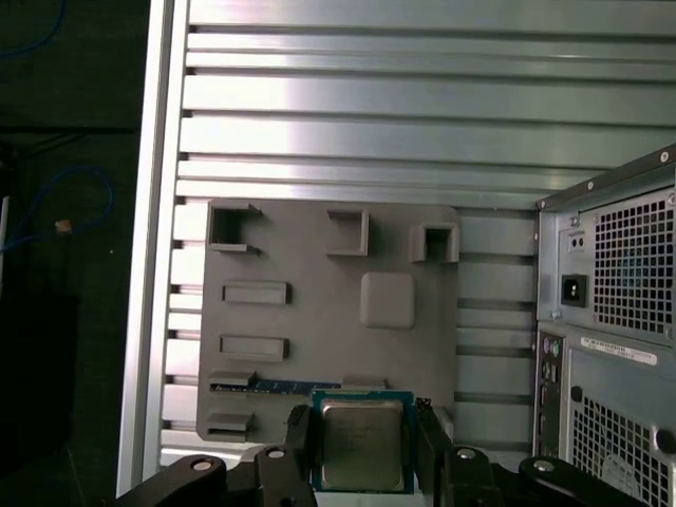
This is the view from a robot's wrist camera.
Prompt: Is the cpu located at <361, 444> more in the foreground than the grey plastic fixture located at <317, 317>?
Response: yes

Prompt: Is the spot at <448, 190> more in the foreground than the spot at <105, 443>?
Response: yes

Prompt: Quick one: depth of the spot at <258, 280>? Round it. Spell it out.
Response: thirty-six centimetres

